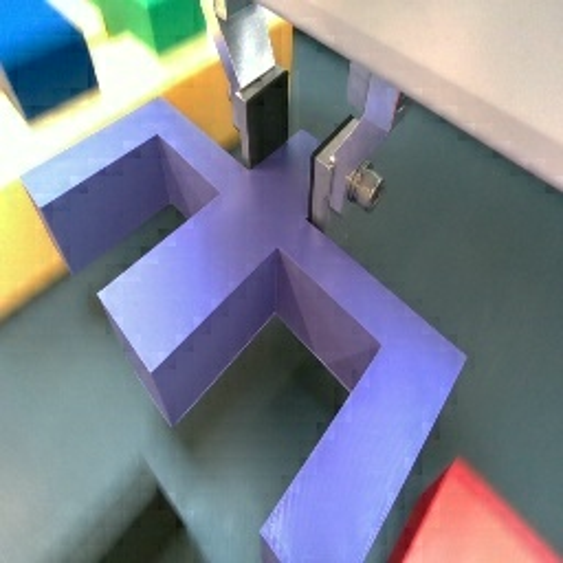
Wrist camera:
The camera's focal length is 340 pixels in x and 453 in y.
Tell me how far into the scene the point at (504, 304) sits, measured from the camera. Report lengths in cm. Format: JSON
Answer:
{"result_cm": 18.3}
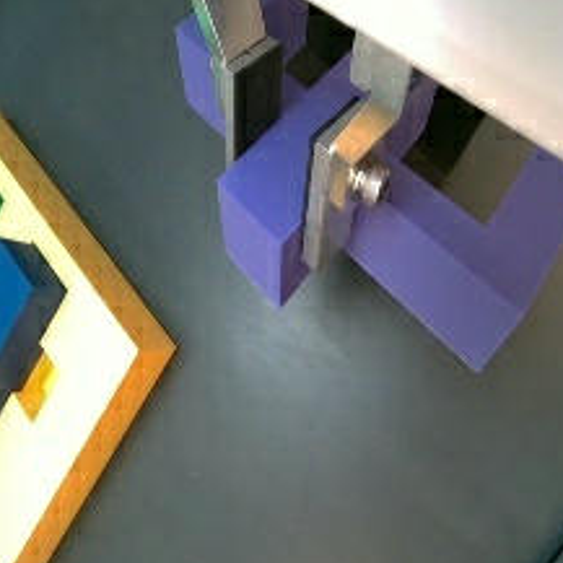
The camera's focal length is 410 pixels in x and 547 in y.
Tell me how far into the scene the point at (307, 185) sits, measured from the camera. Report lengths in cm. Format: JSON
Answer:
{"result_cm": 13.4}
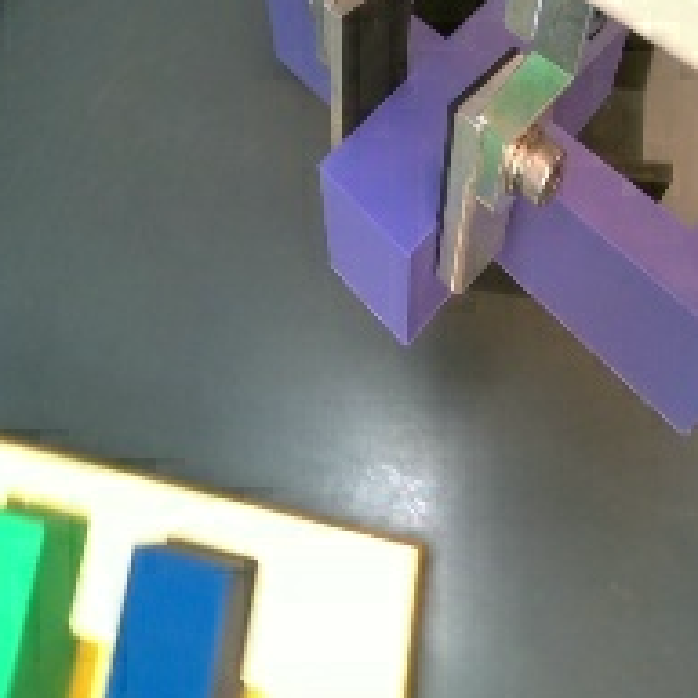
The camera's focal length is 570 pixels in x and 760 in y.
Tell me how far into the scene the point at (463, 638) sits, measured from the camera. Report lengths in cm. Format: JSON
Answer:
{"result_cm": 25.5}
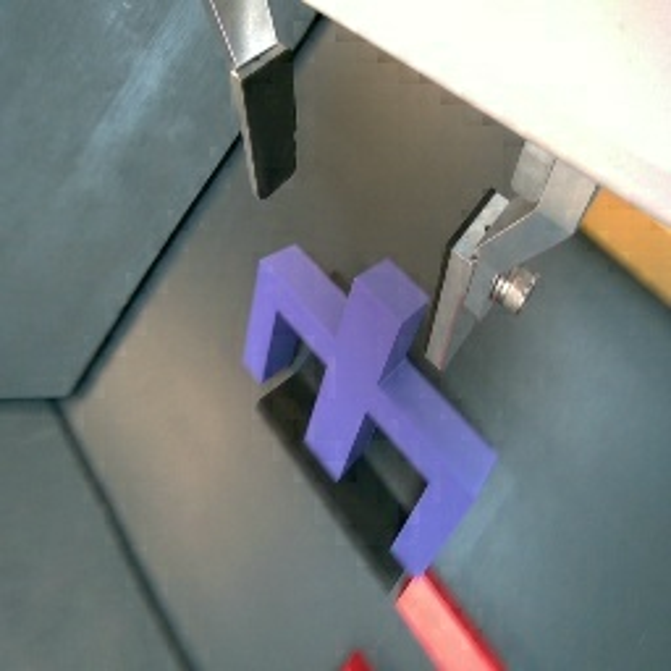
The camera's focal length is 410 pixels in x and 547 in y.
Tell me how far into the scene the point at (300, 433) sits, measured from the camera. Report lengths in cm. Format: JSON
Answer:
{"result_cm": 26.9}
